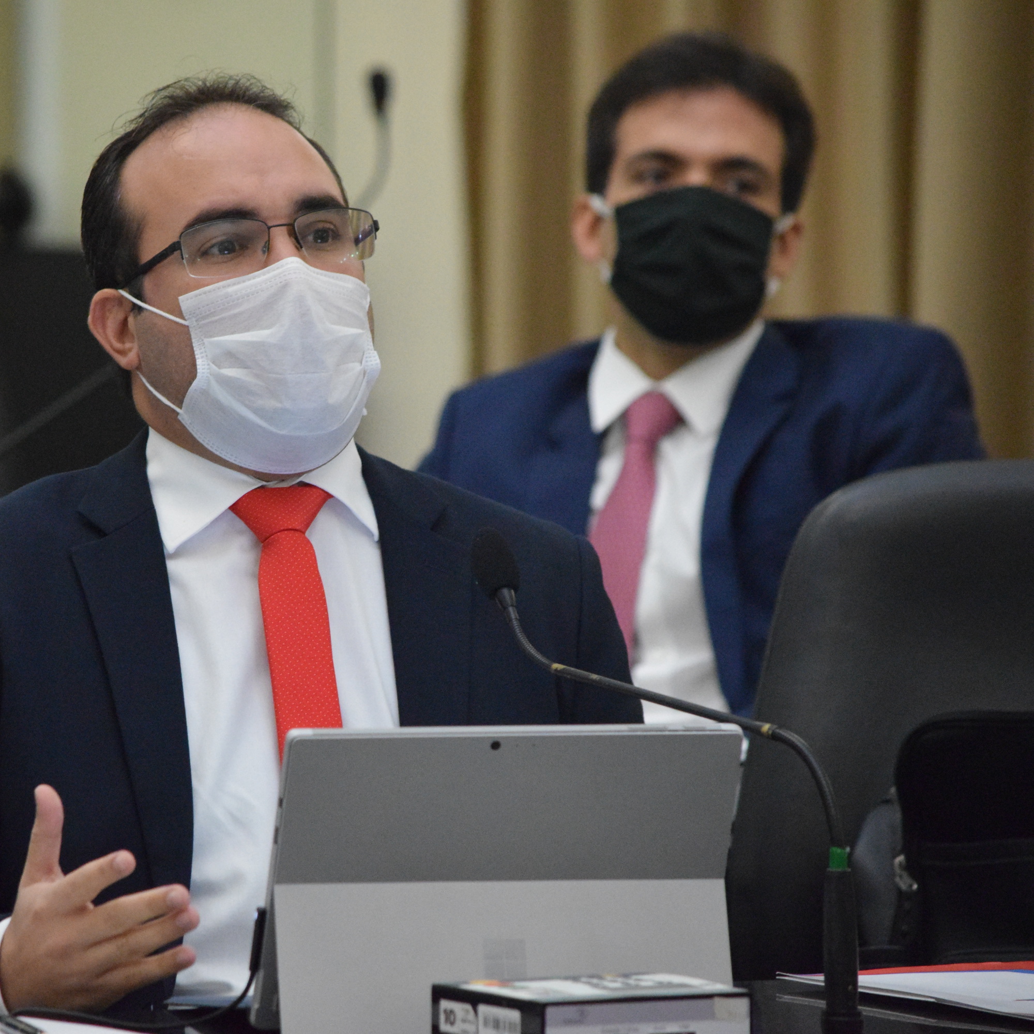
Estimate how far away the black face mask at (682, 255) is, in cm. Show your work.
Opposite edges: (612, 265), (767, 265)
Actual span ≈ 12.1 cm
Span in pixels = 767 − 612 = 155 px
Focal length ≈ 10920 px
Distance = focal length × actual span ÷ span in pixels = 10920 × 12.1 ÷ 155 = 852.5 cm
